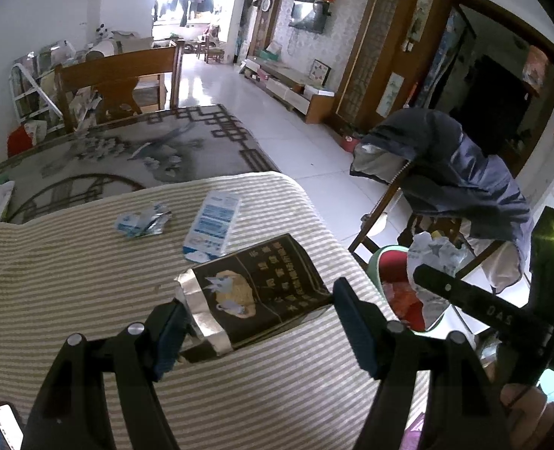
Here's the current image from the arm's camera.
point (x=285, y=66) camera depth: 2.8 metres
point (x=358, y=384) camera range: 0.2 metres
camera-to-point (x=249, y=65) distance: 3.1 metres
